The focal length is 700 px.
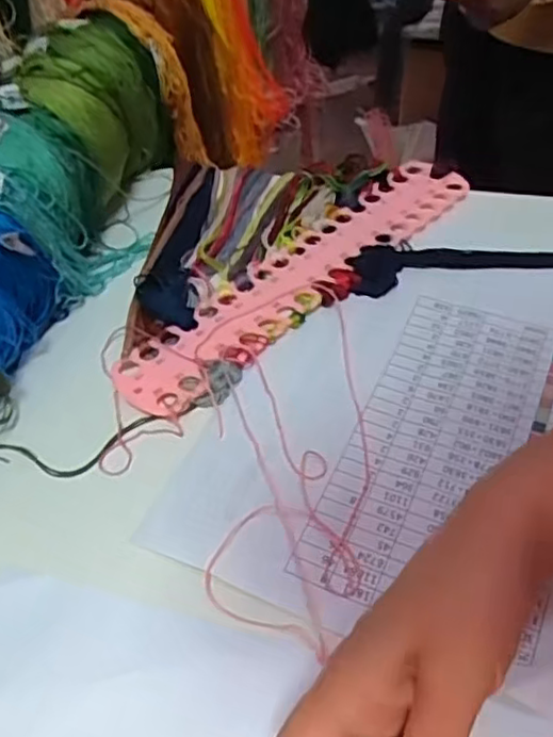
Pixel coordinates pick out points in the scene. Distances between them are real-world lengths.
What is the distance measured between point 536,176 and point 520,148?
0.370 ft

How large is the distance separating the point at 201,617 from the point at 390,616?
11.3 cm

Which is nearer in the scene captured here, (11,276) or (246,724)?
(246,724)

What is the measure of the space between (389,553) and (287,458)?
2.86 inches

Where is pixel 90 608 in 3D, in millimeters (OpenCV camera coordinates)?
(-85, 110, 321)

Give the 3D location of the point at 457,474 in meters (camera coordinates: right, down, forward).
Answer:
(0.093, 0.055, 0.360)

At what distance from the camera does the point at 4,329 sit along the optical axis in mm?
396

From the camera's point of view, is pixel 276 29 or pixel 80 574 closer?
pixel 80 574

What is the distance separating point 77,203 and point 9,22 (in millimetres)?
249

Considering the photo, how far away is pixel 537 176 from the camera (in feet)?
4.570

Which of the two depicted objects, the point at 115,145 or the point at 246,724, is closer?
the point at 246,724

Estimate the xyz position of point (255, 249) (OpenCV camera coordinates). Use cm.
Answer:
(-1.4, -8.0, 47.3)

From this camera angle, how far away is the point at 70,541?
1.139 ft

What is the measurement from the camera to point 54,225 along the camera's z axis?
0.423 metres

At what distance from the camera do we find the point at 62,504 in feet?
1.191

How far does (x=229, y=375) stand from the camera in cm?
40.0

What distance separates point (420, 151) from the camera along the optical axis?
1.796 metres

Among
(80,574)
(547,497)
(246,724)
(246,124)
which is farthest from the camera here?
(246,124)

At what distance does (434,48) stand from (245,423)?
1183 mm

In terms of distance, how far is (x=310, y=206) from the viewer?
49.5 centimetres

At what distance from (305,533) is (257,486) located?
3.6 centimetres

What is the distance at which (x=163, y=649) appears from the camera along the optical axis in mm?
309

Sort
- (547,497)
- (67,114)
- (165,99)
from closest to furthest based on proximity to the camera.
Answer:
(547,497) → (67,114) → (165,99)
